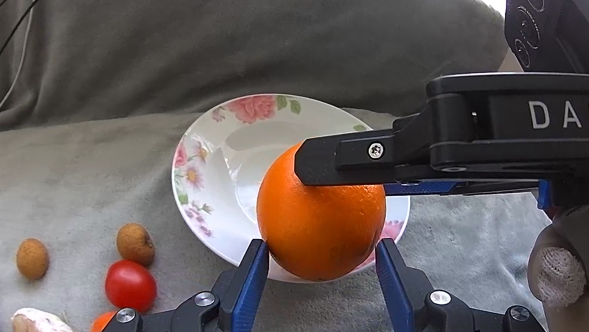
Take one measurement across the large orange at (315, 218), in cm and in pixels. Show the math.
Real size ≈ 5.6 cm
Endpoints: (259, 190), (373, 248)
Size in the image = √((373 - 259)² + (248 - 190)²) = 128 px
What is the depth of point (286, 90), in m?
0.301
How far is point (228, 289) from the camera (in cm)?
8.1
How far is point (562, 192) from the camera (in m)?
0.074
